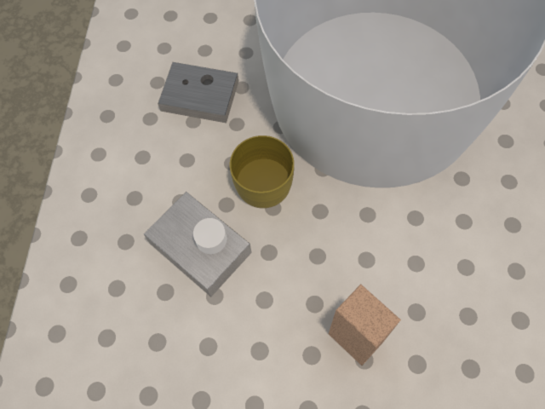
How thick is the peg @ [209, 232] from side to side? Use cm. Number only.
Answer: 2.7
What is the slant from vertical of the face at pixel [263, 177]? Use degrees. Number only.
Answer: 90
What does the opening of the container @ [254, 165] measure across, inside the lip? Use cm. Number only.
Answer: 5.5
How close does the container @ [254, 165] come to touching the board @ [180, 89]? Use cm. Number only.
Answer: 4.9
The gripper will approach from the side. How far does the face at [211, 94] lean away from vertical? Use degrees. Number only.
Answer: 90
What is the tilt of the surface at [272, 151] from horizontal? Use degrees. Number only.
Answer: 86
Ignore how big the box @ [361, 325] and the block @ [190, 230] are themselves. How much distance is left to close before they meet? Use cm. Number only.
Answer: 9.8
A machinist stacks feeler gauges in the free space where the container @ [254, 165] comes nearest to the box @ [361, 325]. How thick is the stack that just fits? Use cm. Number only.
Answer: 11.6
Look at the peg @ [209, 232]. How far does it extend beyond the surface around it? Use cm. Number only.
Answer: 1.6
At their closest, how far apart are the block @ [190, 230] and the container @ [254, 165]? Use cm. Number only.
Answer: 3.1
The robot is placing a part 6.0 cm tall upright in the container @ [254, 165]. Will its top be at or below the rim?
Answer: no
